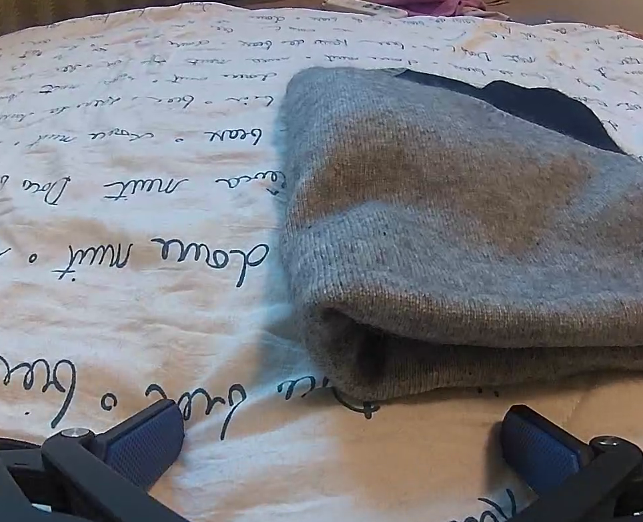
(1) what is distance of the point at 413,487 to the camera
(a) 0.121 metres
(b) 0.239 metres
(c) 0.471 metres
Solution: (a)
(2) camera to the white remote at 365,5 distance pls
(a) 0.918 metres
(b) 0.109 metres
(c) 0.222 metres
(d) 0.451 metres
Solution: (a)
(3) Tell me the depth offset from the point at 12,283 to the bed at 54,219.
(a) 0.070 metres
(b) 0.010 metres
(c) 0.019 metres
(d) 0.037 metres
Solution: (d)
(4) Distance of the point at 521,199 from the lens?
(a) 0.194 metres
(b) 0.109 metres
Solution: (a)
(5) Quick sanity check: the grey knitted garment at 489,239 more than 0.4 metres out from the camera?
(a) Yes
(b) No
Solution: (b)
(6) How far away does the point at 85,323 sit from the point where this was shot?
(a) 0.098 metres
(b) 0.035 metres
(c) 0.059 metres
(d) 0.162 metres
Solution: (d)
